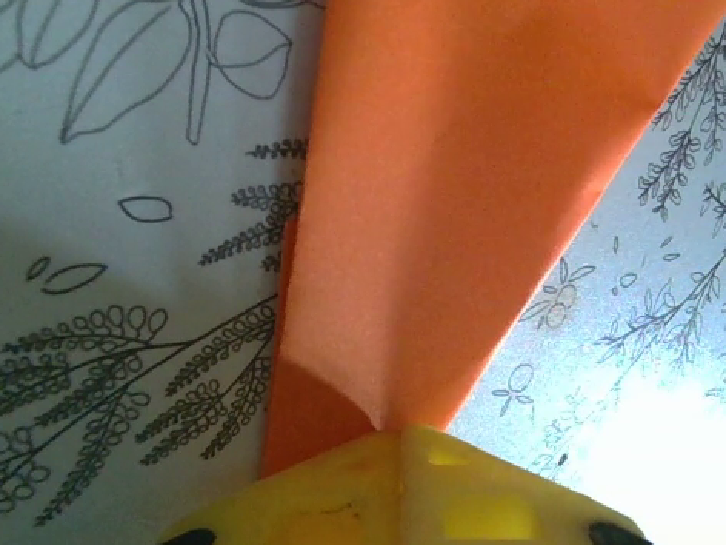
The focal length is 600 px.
Q1. Between the point at (113, 140) and the red-orange paper seen at (508, 131), which is further from where the shot was taken? Format: JSON
A1. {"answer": "red-orange paper seen at (508, 131)"}

Q2. Which one is closer up, the point at (636, 311) or the point at (114, 191)? Format: JSON
A2. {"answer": "point at (114, 191)"}

Q3. Not the pixel distance, the real one: how far is the point at (113, 140) from the red-orange paper seen at (508, 131) (inches)? Format: JSON
A3. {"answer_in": 2.0}

Q4. How much distance separates the camera from the point at (382, 290) (inches)? Format: JSON
A4. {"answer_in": 3.3}

Q5. What is the distance between the point at (382, 290) and the point at (29, 494), measured point to point (inches)? Format: JSON
A5. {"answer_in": 1.9}

Q6. please estimate depth for the point at (29, 494)
(in inches) Format: JSON
A6. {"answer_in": 2.7}

